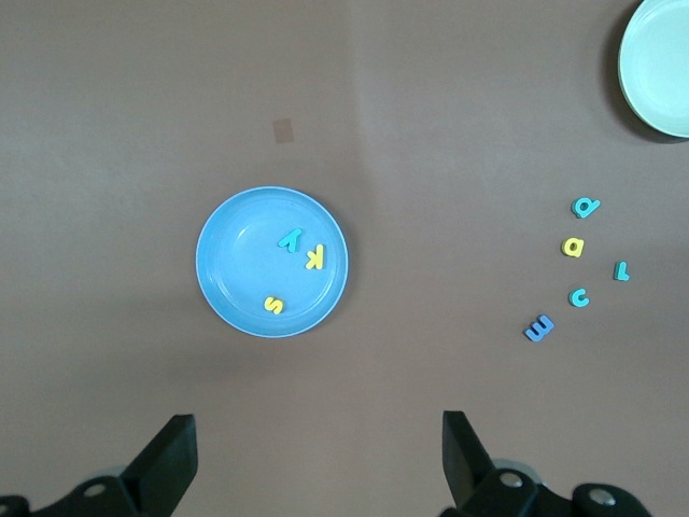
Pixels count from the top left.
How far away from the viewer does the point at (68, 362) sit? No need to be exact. 58 cm.
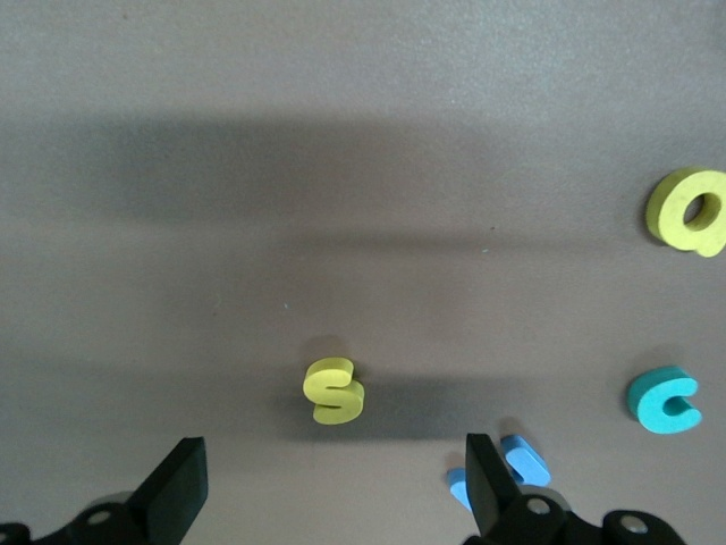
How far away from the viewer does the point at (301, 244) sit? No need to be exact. 15 cm.
